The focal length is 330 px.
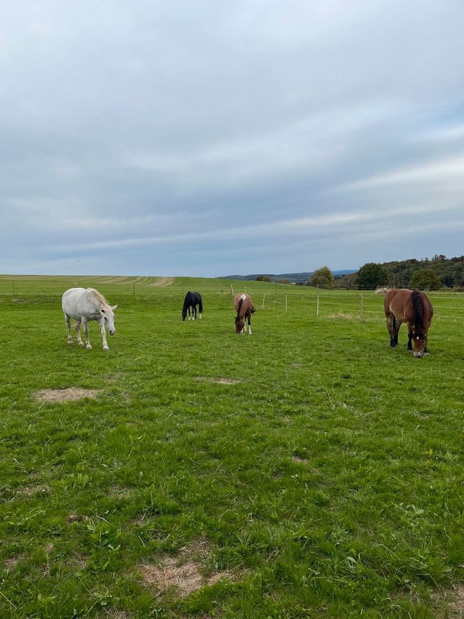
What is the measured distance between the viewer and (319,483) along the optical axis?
3.98 m

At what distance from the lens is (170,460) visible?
4426 mm

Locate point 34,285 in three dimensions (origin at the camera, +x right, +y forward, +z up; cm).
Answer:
(-2931, 4912, 349)

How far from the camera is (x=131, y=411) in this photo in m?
6.04

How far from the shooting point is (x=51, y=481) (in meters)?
3.90

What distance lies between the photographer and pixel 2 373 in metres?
8.34

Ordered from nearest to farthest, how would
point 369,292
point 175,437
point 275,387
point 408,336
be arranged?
1. point 175,437
2. point 275,387
3. point 408,336
4. point 369,292

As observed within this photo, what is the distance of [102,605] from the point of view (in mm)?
2516

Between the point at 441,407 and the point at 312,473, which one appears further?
the point at 441,407

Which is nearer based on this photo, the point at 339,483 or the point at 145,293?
the point at 339,483

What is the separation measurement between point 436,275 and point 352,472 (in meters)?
86.1

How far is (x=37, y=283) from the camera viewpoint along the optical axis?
55.4 m

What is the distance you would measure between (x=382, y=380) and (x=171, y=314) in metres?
18.4

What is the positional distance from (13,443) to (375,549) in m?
4.81

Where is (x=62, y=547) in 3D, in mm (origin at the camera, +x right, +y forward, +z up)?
(-1535, 3004, -2155)

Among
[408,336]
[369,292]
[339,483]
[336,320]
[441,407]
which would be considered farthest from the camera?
[369,292]

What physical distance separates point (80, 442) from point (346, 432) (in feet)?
13.4

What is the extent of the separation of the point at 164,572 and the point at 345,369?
23.8 feet

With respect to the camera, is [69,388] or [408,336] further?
[408,336]

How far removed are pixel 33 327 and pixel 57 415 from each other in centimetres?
1318

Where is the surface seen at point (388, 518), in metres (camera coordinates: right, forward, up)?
(1.61, 3.40, -2.15)

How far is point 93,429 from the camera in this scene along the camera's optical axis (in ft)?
17.4

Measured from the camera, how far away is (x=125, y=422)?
18.3 feet
